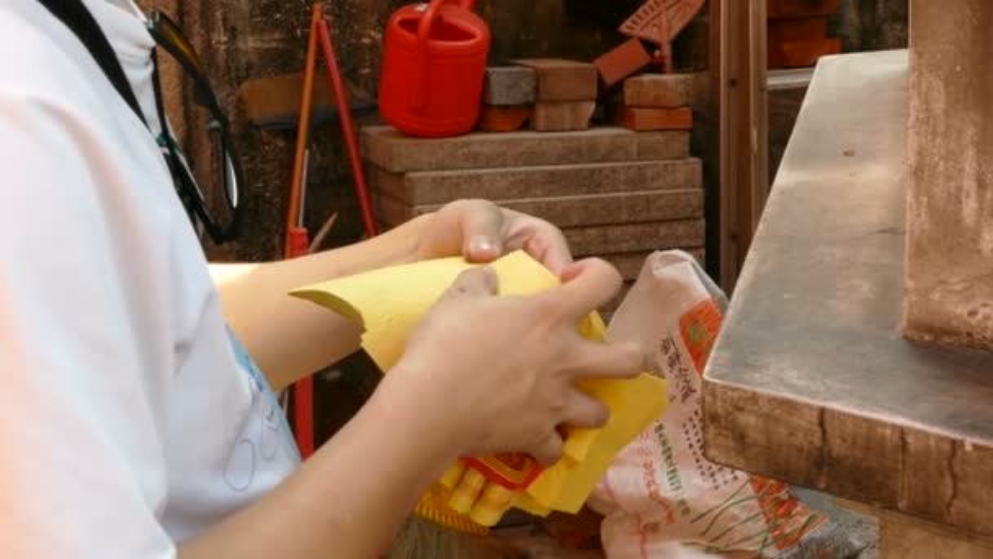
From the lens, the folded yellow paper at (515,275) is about 1.78 m away.
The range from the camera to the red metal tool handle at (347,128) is 3.11 m.
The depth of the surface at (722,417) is 1.55 m.
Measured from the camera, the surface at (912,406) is 1.52 m away.
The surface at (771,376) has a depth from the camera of 1.55 m.
